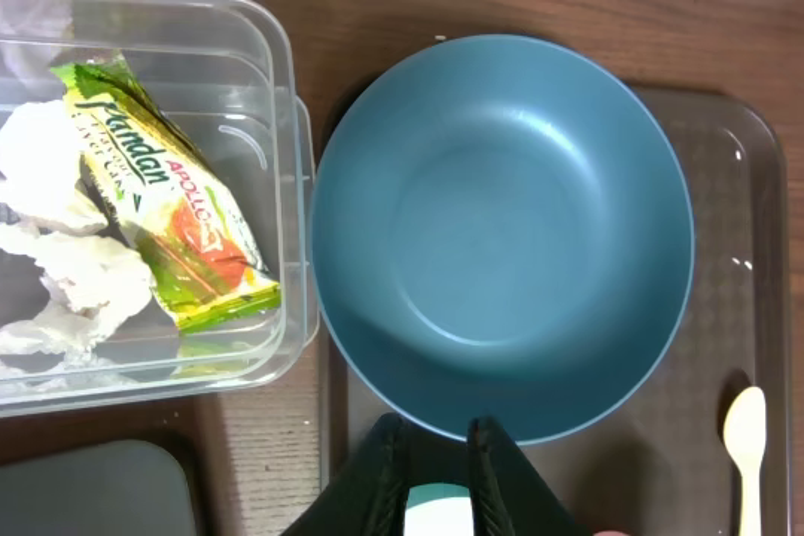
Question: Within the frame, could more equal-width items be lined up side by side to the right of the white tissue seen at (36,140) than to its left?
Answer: yes

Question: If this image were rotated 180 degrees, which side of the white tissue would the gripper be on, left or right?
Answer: left

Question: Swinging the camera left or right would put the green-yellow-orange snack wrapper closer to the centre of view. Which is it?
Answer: left

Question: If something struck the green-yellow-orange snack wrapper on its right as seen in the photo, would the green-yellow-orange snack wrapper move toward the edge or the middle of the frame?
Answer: the edge

